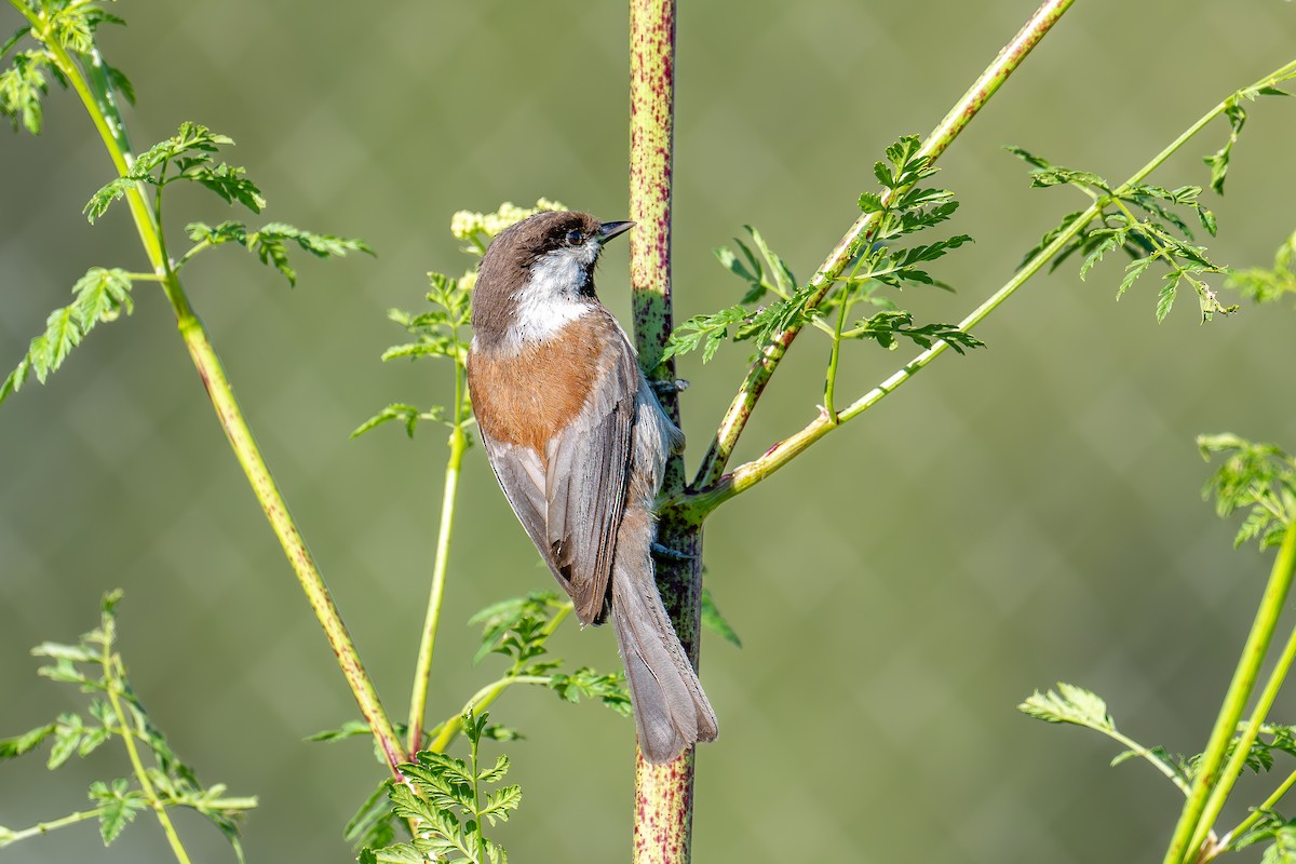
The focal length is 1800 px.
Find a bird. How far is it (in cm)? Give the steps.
Location: (581, 453)
Edge pixels: (518, 223), (670, 759)
Size in pixels = √((670 - 518)² + (759 - 223)²) = 557 px
Physical size ≈ 12.7 cm
Depth = focal length · physical size / size in pixels = 1800 · 12.7 / 557 = 41.0 cm
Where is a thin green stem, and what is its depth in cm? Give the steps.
Location: (440, 571)
Edge pixels: (413, 751), (459, 369)
Size in pixels = √((459 - 413)² + (751 - 369)²) = 385 px
Physical size ≈ 6.6 cm
Depth = focal length · physical size / size in pixels = 1800 · 6.6 / 385 = 30.9 cm
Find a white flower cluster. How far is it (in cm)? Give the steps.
Location: (495, 219)
Edge pixels: (449, 229), (559, 203)
Size in pixels = √((559 - 449)² + (229 - 203)²) = 113 px
Physical size ≈ 2.2 cm
Depth = focal length · physical size / size in pixels = 1800 · 2.2 / 113 = 35.0 cm
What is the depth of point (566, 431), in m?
0.412
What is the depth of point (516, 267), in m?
0.444
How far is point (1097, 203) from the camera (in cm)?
28.8
